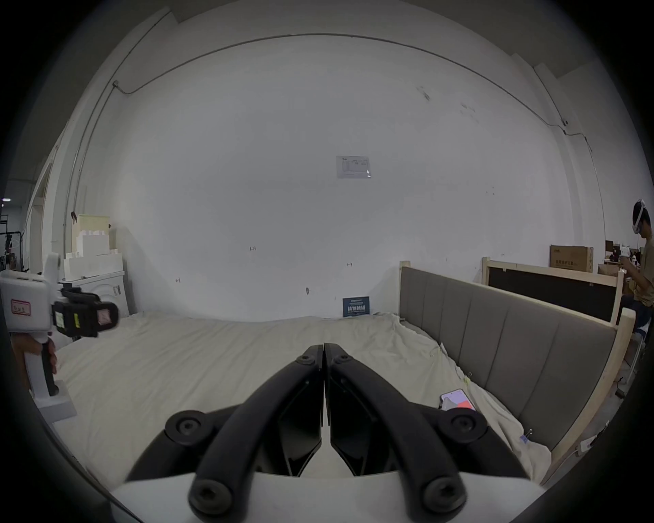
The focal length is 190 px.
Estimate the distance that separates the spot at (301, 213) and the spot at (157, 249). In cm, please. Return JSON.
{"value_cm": 118.7}
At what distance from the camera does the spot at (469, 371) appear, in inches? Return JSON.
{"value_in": 17.7}
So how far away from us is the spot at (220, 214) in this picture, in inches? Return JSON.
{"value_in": 45.2}
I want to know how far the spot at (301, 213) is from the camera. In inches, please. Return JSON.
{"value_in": 46.5}
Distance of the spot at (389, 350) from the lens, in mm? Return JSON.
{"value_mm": 719}
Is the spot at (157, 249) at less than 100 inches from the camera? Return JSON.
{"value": true}
